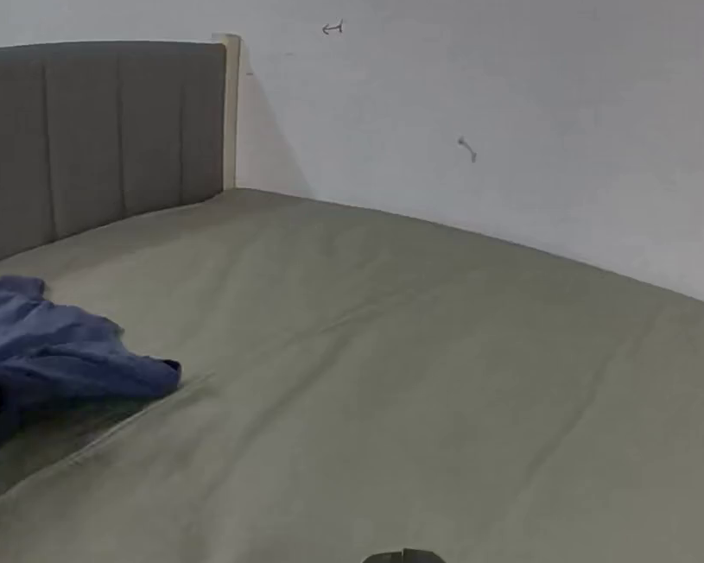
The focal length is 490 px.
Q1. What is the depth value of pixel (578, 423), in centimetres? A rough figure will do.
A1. 40 centimetres, roughly.

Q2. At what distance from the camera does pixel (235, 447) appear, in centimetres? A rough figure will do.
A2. The depth is 35 centimetres.

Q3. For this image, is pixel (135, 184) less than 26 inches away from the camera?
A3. No.

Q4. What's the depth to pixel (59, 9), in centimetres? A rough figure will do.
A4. 141 centimetres from the camera.

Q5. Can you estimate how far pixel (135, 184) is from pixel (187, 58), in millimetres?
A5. roughly 300 millimetres

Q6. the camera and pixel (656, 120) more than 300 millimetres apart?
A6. Yes.

